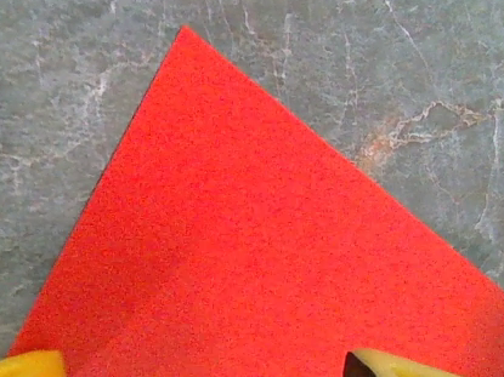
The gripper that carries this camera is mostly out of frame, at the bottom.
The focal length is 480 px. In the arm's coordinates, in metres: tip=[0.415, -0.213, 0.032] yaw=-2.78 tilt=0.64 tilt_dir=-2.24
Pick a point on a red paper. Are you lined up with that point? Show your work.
Red paper: at (232, 257)
Going straight down, the gripper lands at: (160, 344)
Offset right in the image ≈ 0.019 m
Offset up in the image ≈ 0.017 m
Image right, in the arm's axes = (cos(yaw), sin(yaw)) = (cos(-2.78), sin(-2.78)) = (-0.935, -0.354)
Image up, in the arm's axes = (-sin(yaw), cos(yaw)) = (0.354, -0.935)
Move = offset right × image right + offset up × image up = 0.019 × (-0.935, -0.354) + 0.017 × (0.354, -0.935) = (-0.012, -0.023) m
Goal = tip + move = (0.415, -0.213) + (-0.012, -0.023) = (0.403, -0.236) m
Length of the move = √((-0.012)² + (-0.023)²) = 0.026 m
Lined up (within 0.02 m)? 0.026 ≥ 0.02, so no
